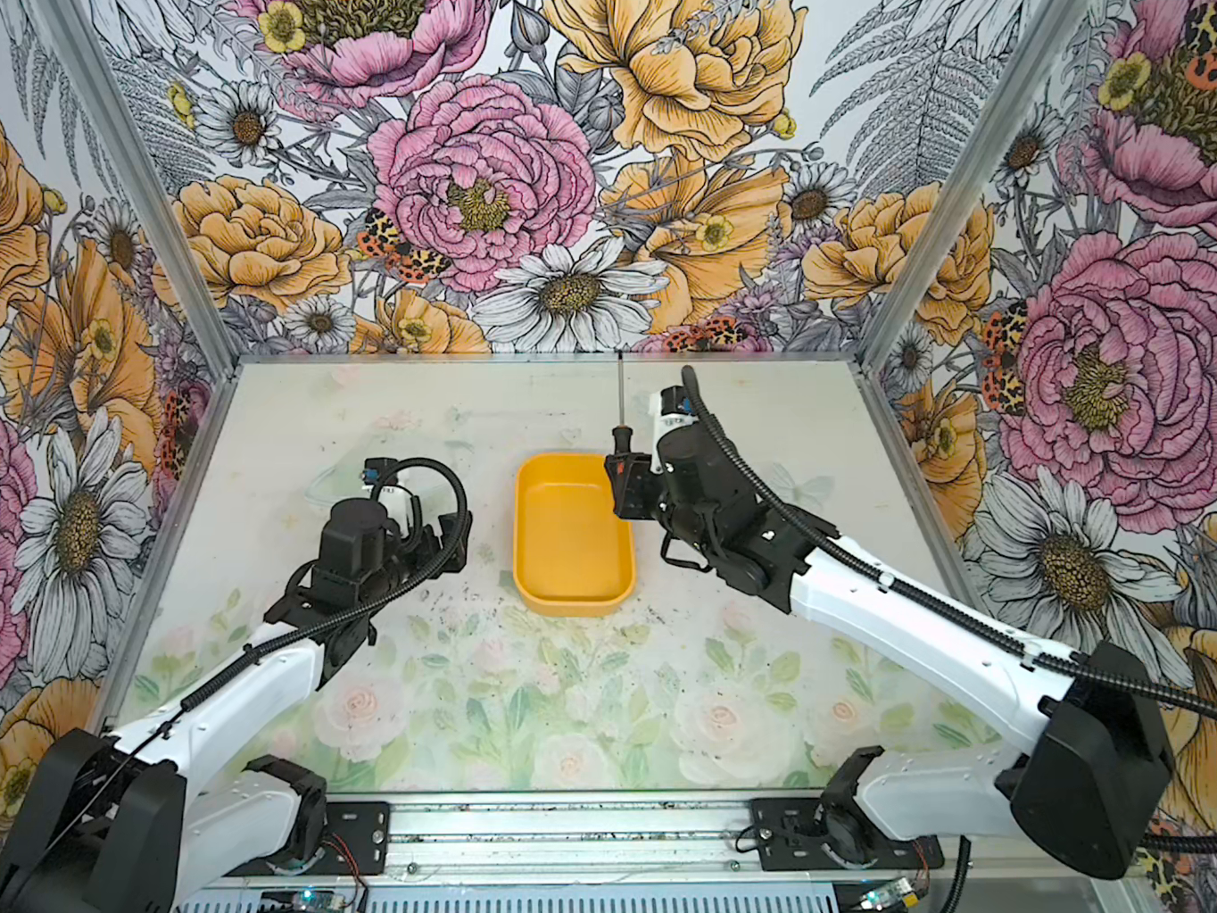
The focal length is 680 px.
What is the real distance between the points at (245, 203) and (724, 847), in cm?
108.1
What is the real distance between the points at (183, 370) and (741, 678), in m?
0.99
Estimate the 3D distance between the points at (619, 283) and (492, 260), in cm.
22.3
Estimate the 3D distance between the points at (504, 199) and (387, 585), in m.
0.61
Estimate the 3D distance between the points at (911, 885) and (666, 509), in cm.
49.2
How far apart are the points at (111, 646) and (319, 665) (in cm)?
51.9
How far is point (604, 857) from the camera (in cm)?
74.9
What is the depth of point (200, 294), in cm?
113.4
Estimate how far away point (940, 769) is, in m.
0.57
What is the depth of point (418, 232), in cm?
107.7
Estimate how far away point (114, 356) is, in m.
0.95
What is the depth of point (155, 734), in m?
0.46
